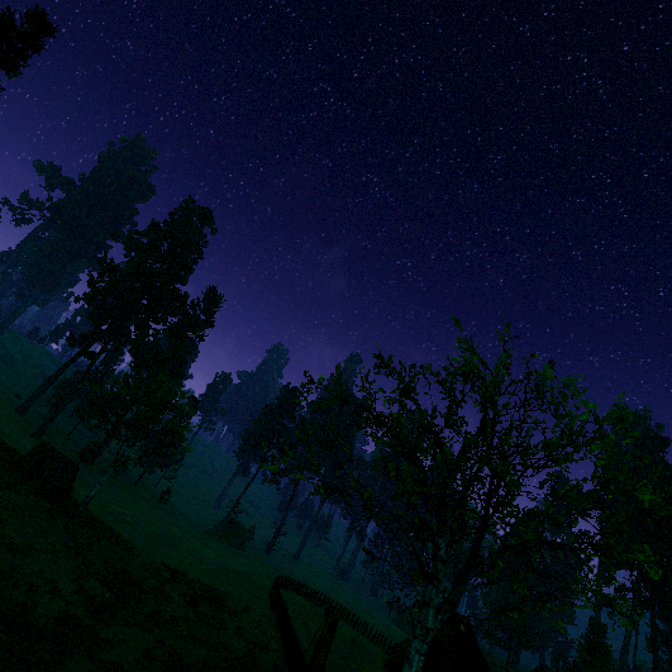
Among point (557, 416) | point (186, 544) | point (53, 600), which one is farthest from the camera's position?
point (186, 544)

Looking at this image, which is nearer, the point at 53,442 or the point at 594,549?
the point at 594,549

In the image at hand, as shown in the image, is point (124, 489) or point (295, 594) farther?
point (124, 489)

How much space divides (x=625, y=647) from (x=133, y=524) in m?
79.7

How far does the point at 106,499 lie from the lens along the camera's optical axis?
145 ft

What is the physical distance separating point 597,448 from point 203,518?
81820mm

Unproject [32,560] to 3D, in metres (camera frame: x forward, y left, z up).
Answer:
(18.61, 13.49, -9.91)

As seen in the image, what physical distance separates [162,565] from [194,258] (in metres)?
50.2

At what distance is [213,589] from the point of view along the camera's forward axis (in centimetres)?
3255

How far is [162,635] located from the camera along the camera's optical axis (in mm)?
18993

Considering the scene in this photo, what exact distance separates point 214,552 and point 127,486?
20889 millimetres

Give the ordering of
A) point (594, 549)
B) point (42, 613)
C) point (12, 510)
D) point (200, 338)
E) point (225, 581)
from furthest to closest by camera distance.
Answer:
point (200, 338), point (225, 581), point (12, 510), point (42, 613), point (594, 549)

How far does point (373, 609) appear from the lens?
7938 cm

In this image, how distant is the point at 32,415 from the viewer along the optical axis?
6288 centimetres

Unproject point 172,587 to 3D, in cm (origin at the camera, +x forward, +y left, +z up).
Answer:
(2623, 1024, -1576)

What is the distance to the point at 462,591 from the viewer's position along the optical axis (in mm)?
14331

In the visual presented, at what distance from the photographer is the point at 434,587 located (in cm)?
1424

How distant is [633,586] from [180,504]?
243 ft

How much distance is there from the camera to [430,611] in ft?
46.2

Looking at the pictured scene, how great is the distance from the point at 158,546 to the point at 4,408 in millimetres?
28938

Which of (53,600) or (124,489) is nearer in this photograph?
(53,600)

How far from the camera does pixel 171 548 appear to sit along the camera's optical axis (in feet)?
136

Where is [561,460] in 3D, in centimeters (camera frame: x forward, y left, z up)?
(1418, -786, -429)
